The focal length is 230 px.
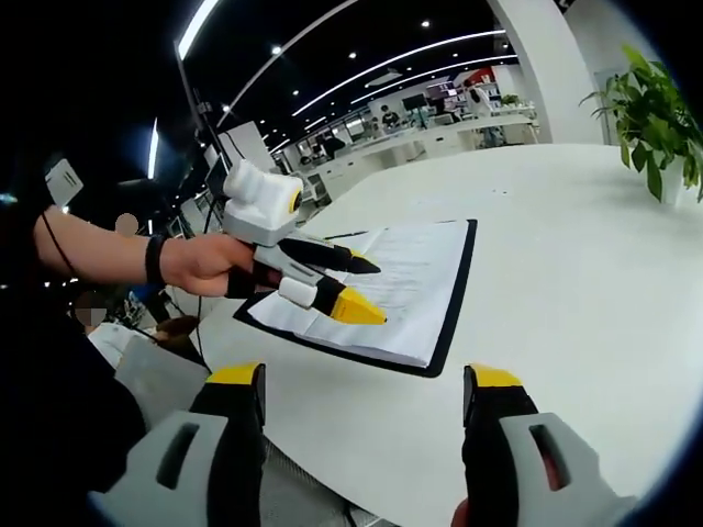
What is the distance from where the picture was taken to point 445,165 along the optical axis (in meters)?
0.818

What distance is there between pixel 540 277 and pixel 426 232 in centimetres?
23.5

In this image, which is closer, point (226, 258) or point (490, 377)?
point (490, 377)

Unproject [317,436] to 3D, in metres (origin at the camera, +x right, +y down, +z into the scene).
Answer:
(-0.043, 0.172, 0.190)

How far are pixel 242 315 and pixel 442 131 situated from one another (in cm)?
265.8

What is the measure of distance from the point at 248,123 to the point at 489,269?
18.233 ft

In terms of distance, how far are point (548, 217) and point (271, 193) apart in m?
0.431

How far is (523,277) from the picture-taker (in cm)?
24.5

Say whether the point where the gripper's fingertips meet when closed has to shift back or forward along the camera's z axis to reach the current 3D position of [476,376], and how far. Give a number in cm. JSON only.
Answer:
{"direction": "back", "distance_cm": 5.4}

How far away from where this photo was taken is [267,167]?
421.3cm

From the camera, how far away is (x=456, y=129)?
1989 mm

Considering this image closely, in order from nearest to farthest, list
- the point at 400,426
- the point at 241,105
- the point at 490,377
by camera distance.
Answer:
the point at 490,377
the point at 400,426
the point at 241,105

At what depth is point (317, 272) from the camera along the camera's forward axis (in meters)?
0.214

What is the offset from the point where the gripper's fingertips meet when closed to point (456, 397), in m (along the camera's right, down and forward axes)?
(0.082, 0.055, 0.048)

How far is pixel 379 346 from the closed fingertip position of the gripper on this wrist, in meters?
0.120

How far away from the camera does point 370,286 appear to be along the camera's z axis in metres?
0.355

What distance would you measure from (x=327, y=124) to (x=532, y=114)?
190.00 inches

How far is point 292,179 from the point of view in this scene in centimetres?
20.8

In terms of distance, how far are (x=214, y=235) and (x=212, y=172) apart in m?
0.652

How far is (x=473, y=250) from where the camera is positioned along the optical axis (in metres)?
0.330

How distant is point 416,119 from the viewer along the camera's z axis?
191.36 inches

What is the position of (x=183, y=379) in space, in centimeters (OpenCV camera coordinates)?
(-32.3, 20.3, 29.7)

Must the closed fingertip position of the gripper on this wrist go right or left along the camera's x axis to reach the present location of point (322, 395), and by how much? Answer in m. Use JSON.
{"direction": "left", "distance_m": 0.047}

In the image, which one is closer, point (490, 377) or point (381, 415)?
point (490, 377)

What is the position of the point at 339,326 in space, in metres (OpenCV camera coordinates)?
(-0.027, 0.078, 0.304)

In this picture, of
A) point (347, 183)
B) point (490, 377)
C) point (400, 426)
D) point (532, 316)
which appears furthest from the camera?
point (347, 183)

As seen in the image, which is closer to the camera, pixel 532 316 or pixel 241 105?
pixel 532 316
